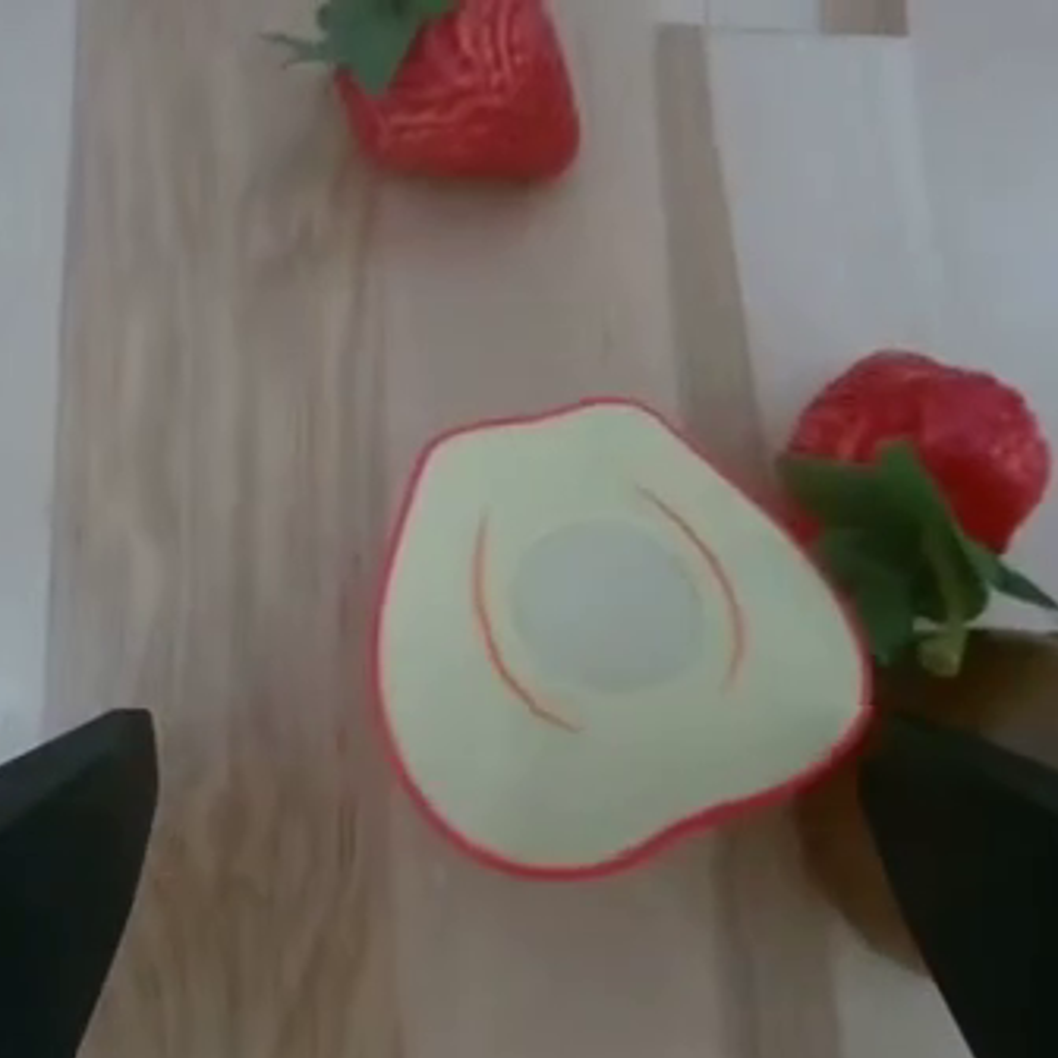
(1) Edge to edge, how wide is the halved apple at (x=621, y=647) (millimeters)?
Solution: 52mm
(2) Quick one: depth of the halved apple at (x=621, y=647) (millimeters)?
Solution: 113mm
